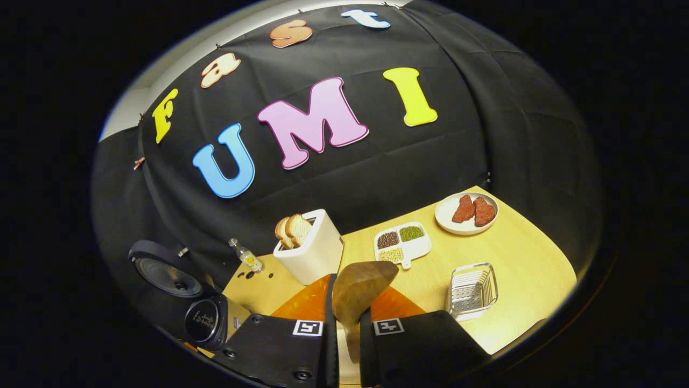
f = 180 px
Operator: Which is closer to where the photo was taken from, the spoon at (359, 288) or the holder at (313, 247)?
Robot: the spoon
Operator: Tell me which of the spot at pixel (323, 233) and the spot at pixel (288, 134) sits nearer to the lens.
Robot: the spot at pixel (323, 233)
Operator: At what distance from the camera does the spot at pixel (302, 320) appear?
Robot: 6.5cm
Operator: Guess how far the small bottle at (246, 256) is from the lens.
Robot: 61.0cm
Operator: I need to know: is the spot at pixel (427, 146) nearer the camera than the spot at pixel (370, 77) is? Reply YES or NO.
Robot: NO
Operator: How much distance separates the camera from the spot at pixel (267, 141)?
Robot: 61.7cm
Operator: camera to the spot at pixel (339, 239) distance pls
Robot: 56.8cm
